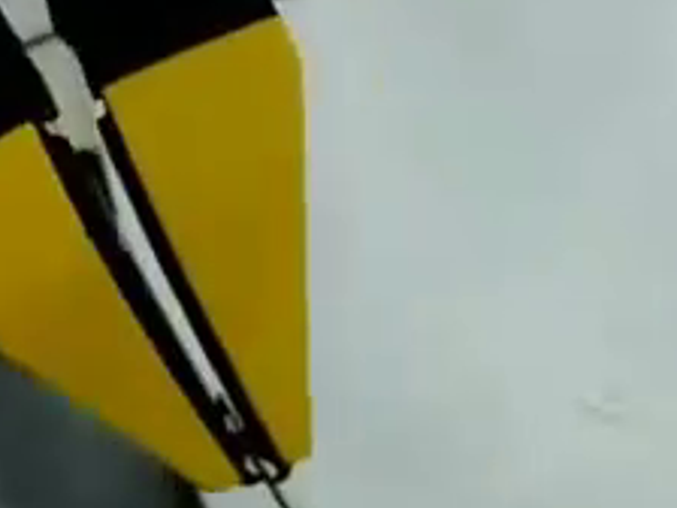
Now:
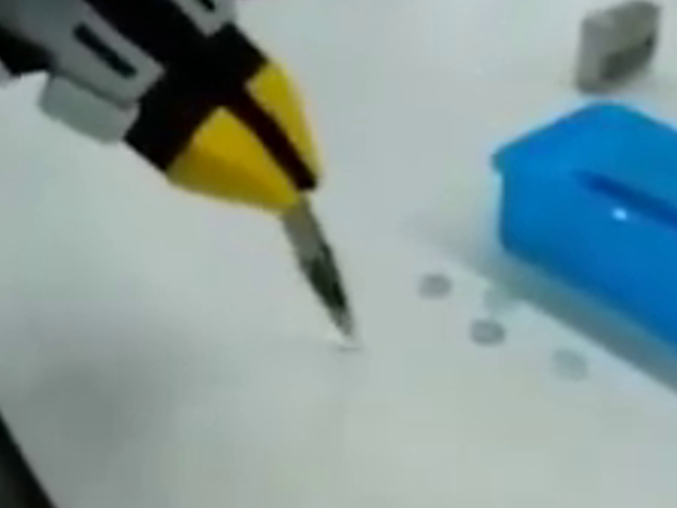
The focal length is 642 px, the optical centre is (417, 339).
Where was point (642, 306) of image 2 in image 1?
out of view
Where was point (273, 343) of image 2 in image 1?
[542, 380]
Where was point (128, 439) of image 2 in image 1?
[338, 471]
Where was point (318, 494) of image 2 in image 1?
out of view
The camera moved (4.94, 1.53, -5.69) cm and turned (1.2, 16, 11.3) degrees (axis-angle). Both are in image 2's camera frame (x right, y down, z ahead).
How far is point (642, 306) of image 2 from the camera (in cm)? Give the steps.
Match in image 1: out of view, so can't triangulate
Depth ≈ 29.5 cm
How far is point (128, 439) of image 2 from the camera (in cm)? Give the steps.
Match in image 1: (338, 471)
Lens distortion: too large to triangulate
Depth ≈ 24.8 cm
